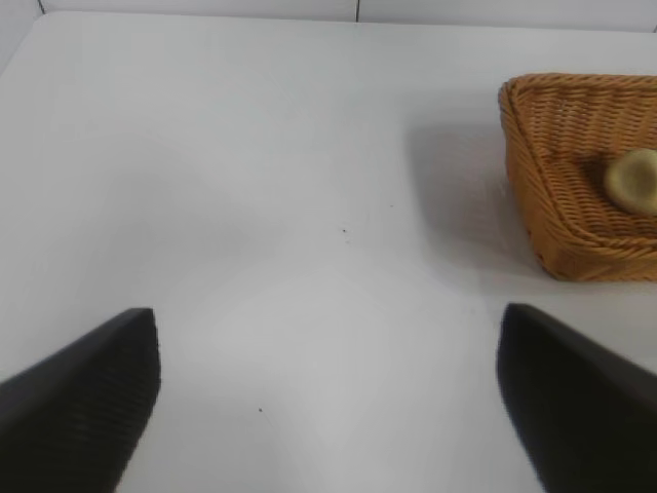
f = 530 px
Prompt: Of the two, pixel (429, 223) and pixel (335, 367), which one is farther back?
Options: pixel (335, 367) | pixel (429, 223)
Response: pixel (429, 223)

Prompt: Estimate the camera's range to the basket at (575, 175).
Options: 36.4 inches | 68.2 inches | 127.6 inches | 19.5 inches
Response: 19.5 inches

Prompt: What's the camera's distance to the pastry at (633, 181)?
Options: 9.8 inches | 18.2 inches
Response: 18.2 inches

